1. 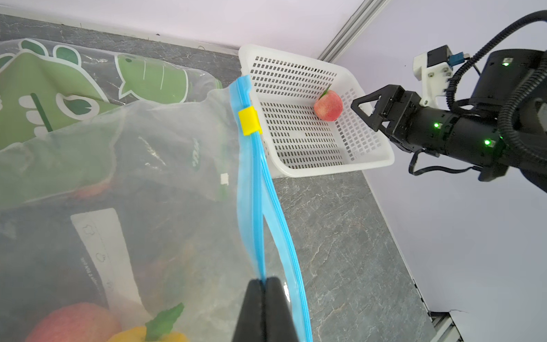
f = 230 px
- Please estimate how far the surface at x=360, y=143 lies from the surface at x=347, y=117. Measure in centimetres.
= 7.5
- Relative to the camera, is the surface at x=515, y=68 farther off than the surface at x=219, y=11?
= Nope
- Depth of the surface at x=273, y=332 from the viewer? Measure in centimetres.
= 7.1
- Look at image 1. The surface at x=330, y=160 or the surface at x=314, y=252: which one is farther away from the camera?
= surface at x=330, y=160
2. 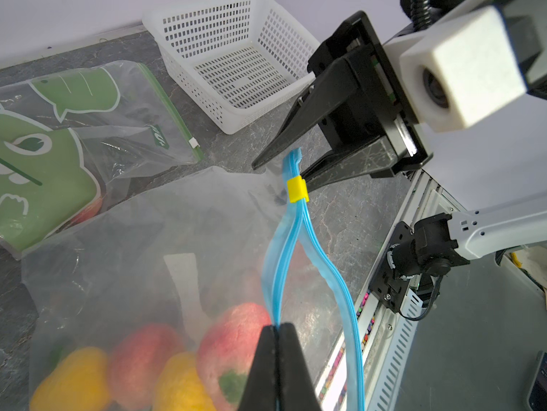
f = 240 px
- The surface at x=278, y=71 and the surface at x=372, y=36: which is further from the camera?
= surface at x=278, y=71
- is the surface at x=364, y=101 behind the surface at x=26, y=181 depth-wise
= Nope
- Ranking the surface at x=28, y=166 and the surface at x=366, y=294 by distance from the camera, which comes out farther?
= surface at x=366, y=294
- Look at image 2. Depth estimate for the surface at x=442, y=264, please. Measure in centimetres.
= 40.9
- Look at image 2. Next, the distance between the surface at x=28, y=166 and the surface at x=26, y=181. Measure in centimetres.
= 1.9
